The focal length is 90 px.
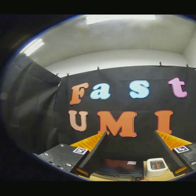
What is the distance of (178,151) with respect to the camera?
0.044m

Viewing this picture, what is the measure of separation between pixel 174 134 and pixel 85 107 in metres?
0.862

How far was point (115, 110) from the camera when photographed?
733 mm

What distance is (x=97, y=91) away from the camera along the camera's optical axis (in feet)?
2.862

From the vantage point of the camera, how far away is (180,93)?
0.522 meters

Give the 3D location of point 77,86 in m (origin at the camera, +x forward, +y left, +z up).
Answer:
(1.035, 0.247, 0.156)

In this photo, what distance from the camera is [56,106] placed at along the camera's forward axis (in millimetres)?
1132

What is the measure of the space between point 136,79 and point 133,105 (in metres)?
0.289

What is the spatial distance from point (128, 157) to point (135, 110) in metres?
0.483

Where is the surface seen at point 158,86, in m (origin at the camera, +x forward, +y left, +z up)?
(0.632, -0.506, 0.121)

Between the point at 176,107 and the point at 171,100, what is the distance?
0.265 feet

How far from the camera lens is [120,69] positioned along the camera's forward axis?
2.804 feet

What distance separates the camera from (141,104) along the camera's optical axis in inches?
25.67

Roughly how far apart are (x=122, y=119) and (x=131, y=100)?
19.2 centimetres

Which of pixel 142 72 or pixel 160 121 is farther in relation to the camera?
pixel 142 72

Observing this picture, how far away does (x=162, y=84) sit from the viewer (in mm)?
620

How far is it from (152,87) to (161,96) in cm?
12.1

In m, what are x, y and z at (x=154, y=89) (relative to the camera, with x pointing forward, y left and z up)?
(0.639, -0.468, 0.085)

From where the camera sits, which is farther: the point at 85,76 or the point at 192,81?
the point at 85,76

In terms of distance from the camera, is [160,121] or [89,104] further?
[89,104]

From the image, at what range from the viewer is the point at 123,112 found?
0.695 meters
